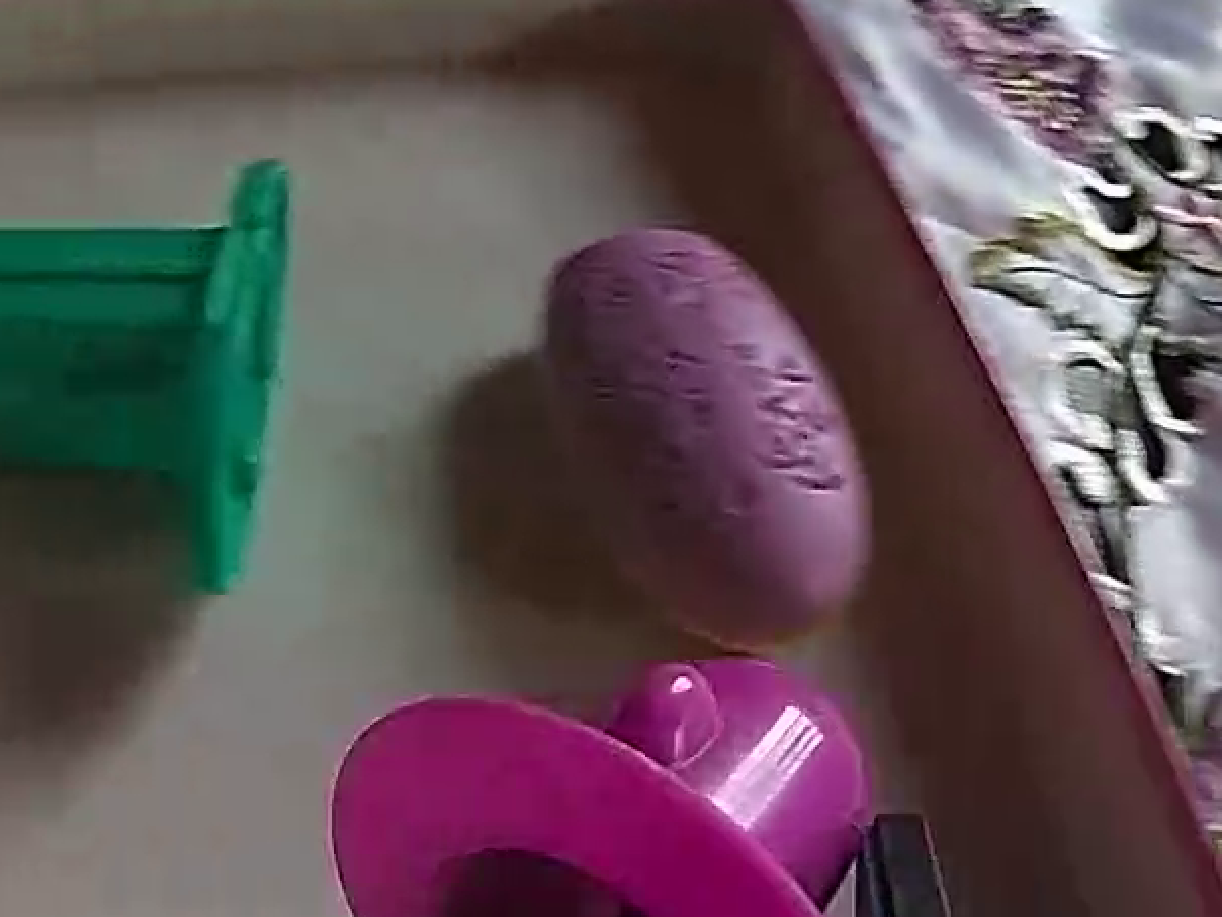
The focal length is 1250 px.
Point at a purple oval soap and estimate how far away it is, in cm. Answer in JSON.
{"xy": [701, 415], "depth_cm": 18.2}
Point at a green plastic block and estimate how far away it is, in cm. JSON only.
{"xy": [126, 353], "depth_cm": 15.0}
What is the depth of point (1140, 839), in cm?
17.4
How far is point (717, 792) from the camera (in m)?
0.10
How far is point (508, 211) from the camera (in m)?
0.23
